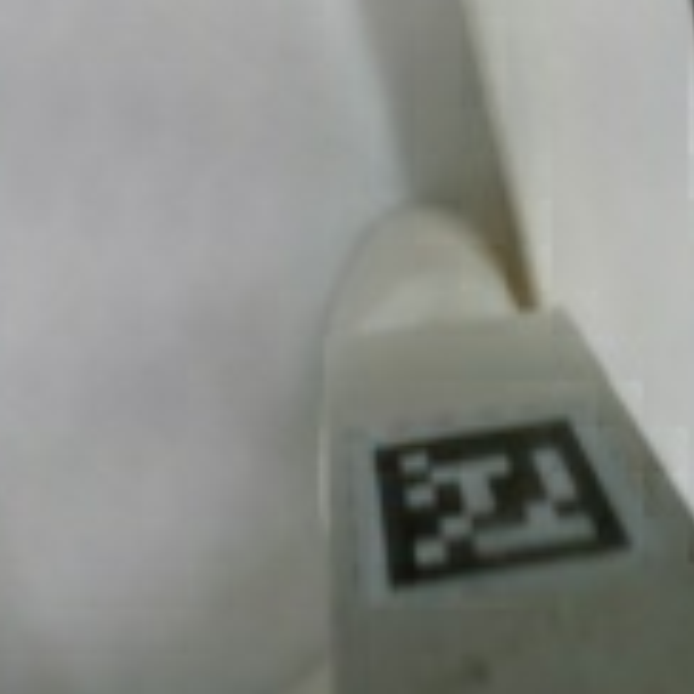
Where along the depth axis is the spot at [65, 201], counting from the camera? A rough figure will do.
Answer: About 146 millimeters from the camera.
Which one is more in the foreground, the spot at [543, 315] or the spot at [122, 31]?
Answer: Looks like the spot at [543, 315].
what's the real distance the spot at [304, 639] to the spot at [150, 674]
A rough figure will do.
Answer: About 26 millimeters apart.
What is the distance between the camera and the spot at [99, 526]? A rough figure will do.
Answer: Roughly 156 millimeters from the viewpoint.
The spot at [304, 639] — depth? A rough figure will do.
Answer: About 159 millimeters.
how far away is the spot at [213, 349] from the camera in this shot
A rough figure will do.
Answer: Somewhere near 150 millimeters.
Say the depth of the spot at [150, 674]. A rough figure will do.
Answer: I'd estimate 160 millimeters.
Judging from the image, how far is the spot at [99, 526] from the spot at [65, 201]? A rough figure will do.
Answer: Roughly 31 millimeters.
